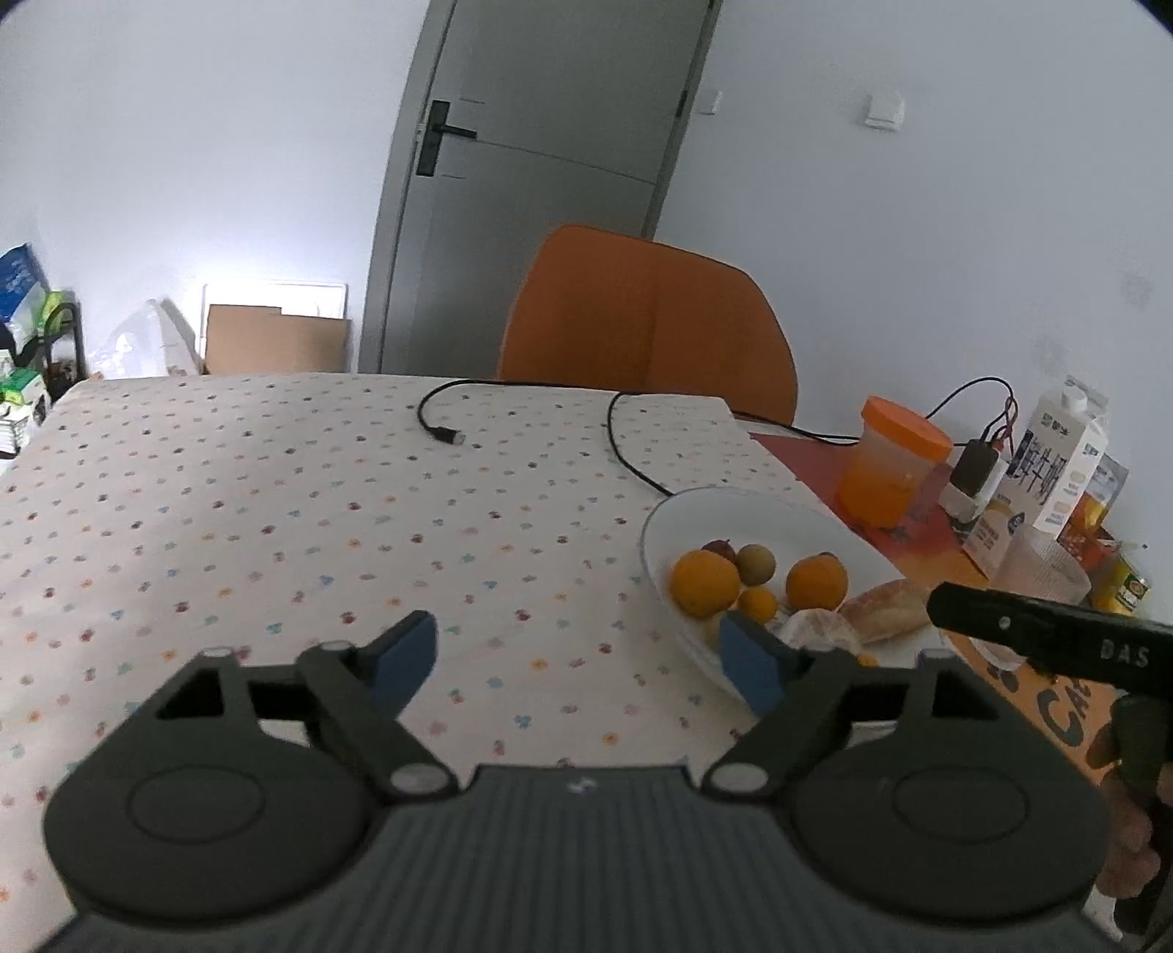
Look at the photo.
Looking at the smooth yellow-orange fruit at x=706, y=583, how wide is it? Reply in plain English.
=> The span of the smooth yellow-orange fruit at x=706, y=583 from edge to edge is 4.0 cm.
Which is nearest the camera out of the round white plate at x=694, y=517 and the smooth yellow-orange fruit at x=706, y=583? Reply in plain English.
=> Of the round white plate at x=694, y=517 and the smooth yellow-orange fruit at x=706, y=583, the camera is closer to the smooth yellow-orange fruit.
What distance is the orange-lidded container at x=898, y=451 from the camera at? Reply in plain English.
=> The z-distance from the camera to the orange-lidded container at x=898, y=451 is 45.5 cm.
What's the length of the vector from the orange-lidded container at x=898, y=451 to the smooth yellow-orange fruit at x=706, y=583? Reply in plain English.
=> The vector from the orange-lidded container at x=898, y=451 to the smooth yellow-orange fruit at x=706, y=583 has a length of 29.7 cm.
